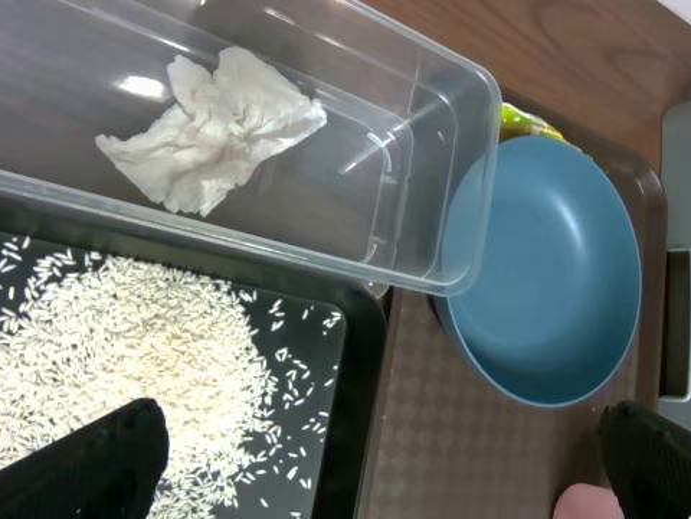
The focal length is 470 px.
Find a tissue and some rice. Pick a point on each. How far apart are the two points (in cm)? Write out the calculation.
Tissue: pixel (241, 116), depth ≈ 27.1 cm
Rice: pixel (125, 332), depth ≈ 25.9 cm
Gap across the image ≈ 13.8 cm
Depth gap = 27.1 - 25.9 = 1.2 cm
Total distance = sqrt(gap across the image^2 + depth gap^2) = sqrt(13.8^2 + 1.2^2) = 13.9 cm
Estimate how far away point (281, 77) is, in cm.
27.5
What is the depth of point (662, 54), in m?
0.532
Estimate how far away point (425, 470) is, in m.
0.340
